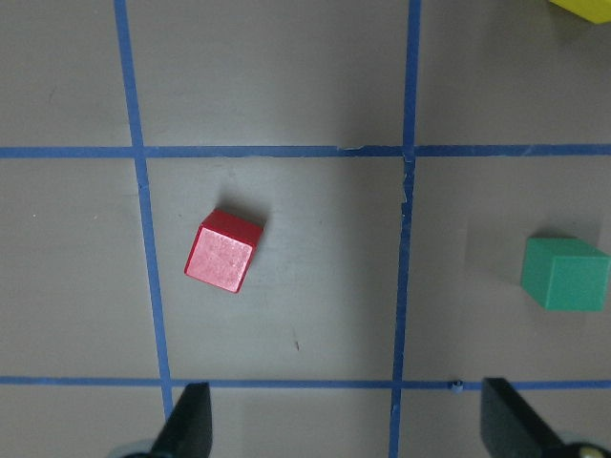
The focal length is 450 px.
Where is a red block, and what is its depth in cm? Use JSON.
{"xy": [225, 242], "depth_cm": 37.8}
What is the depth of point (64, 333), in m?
0.468
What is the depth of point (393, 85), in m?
0.378
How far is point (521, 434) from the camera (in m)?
0.111
